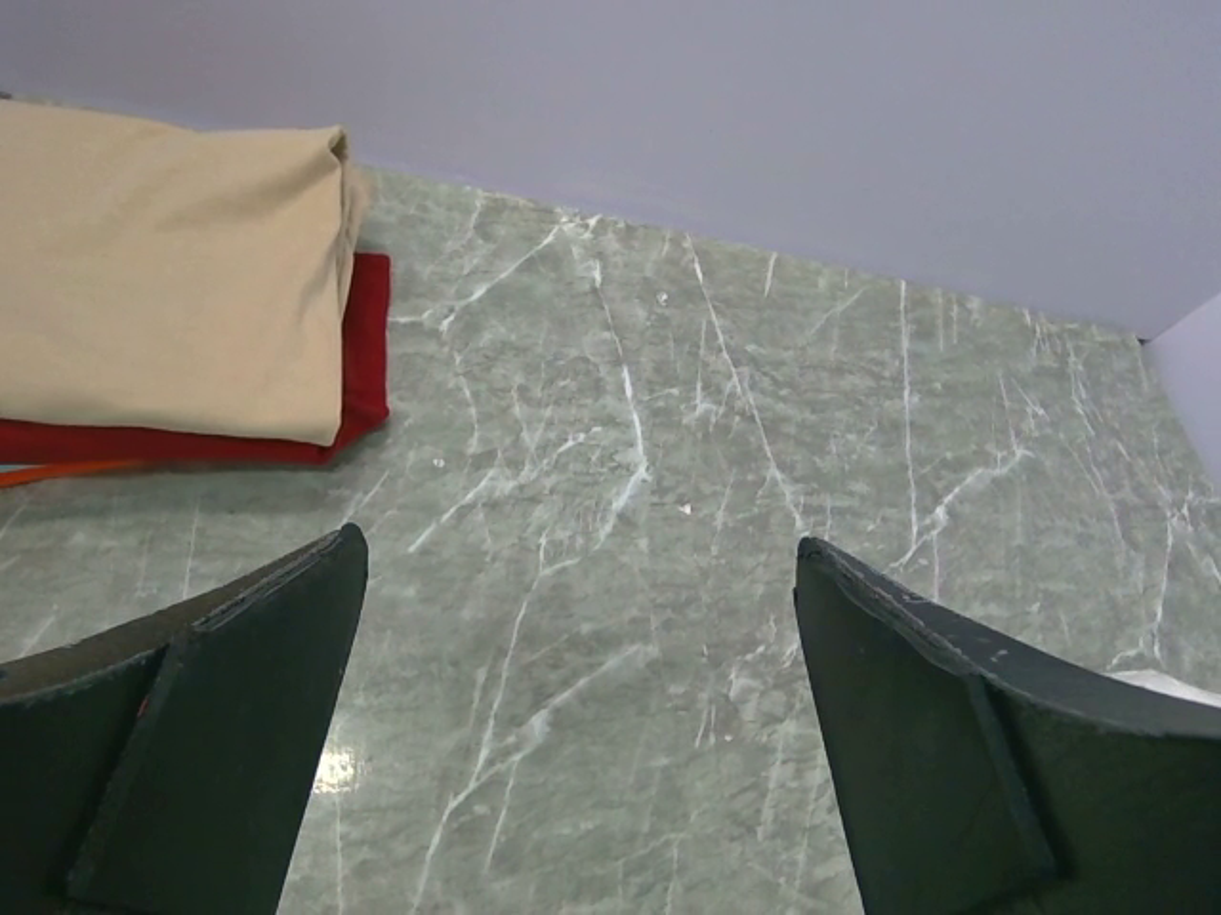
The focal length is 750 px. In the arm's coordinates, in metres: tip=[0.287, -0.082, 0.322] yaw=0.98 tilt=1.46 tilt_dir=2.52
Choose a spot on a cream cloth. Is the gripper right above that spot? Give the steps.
Cream cloth: at (176, 258)
Where the gripper would land: (409, 789)
Gap right in the picture: about -0.173 m
Gap up in the picture: about 0.240 m
Picture right, in the arm's axes = (cos(yaw), sin(yaw)) = (cos(0.98), sin(0.98)) = (0.557, 0.830)
Picture up, in the arm's axes = (-sin(yaw), cos(yaw)) = (-0.830, 0.557)
Move = gap right * picture right + gap up * picture up = -0.173 * (0.557, 0.830) + 0.240 * (-0.830, 0.557) = (-0.296, -0.010) m
Goal = tip + move = (0.287, -0.082) + (-0.296, -0.010) = (-0.009, -0.092) m
Distance to move = sqrt((-0.296)^2 + (-0.010)^2) = 0.296 m
Lined up (within 0.02 m)? 0.296 >= 0.02, so no
